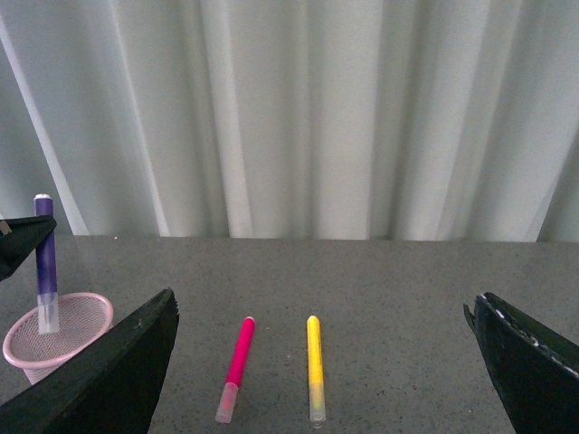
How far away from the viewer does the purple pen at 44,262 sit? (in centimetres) Around 35.3 centimetres.
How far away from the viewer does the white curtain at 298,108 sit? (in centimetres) Maybe 55.8 centimetres.
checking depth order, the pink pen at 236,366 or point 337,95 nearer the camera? Should be the pink pen at 236,366.
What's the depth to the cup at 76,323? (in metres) It's roughly 0.363 metres from the lens.
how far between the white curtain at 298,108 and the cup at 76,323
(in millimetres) Estimated: 411 millimetres.
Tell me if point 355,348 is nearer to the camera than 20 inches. yep
